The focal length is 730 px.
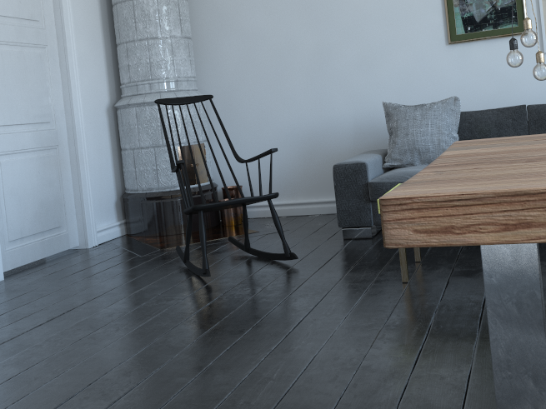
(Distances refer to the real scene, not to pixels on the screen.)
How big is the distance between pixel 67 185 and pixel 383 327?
3195 millimetres

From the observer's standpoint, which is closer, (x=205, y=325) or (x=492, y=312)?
(x=492, y=312)

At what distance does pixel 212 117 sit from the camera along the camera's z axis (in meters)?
6.08

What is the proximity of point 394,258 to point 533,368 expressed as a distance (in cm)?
286

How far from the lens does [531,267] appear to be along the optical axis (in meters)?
1.10

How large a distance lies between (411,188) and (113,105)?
16.8 feet

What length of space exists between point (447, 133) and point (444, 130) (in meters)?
0.03

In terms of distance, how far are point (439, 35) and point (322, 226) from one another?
1.68 meters

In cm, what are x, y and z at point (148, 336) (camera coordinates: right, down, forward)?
(-50, 52, 300)

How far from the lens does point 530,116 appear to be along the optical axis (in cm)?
493

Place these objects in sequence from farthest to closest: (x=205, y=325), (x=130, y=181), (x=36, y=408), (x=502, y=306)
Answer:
(x=130, y=181)
(x=205, y=325)
(x=36, y=408)
(x=502, y=306)

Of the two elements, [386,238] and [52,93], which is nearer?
[386,238]

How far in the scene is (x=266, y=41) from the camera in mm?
5833

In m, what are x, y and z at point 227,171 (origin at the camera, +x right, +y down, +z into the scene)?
(-0.38, -0.28, 6.11)

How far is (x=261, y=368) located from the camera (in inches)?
98.4

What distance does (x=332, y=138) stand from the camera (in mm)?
5778

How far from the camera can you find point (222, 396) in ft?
7.51

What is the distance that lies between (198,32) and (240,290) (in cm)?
305

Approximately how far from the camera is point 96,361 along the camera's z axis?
2.76m

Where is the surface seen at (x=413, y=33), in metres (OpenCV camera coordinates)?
(1.06, -1.29, 5.45)

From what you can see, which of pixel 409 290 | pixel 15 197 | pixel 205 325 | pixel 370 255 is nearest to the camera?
pixel 205 325

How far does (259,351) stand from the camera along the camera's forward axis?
8.79ft

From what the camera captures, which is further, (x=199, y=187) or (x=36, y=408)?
(x=199, y=187)
